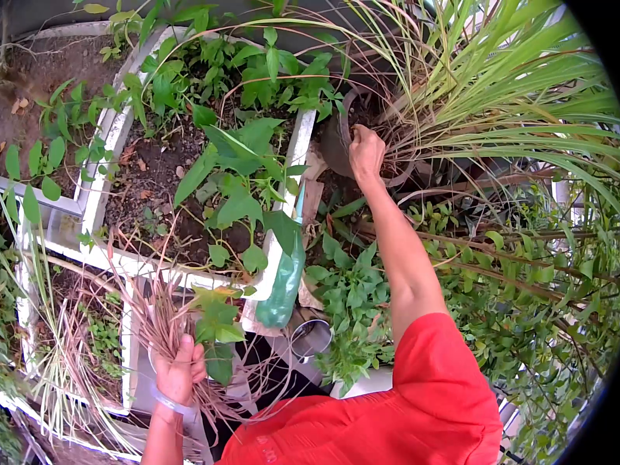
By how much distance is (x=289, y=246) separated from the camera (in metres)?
0.334

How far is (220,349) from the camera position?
0.298 metres

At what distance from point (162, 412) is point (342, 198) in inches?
29.70

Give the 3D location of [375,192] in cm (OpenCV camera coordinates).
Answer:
(11.0, -6.6, 38.1)

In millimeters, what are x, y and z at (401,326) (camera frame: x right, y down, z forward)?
(124, 123, 282)

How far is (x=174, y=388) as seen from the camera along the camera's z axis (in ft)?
0.644

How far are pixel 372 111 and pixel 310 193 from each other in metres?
0.288

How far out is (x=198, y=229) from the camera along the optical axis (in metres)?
0.482

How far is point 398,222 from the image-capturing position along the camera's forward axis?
13.82 inches

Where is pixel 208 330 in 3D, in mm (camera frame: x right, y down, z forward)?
(-135, 138, 287)

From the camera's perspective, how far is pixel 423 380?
7.33 inches

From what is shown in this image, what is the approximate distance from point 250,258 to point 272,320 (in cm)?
28.3

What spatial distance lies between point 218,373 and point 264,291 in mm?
213

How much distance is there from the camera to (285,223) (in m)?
0.314

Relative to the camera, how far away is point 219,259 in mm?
387

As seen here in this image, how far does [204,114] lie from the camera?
352 mm
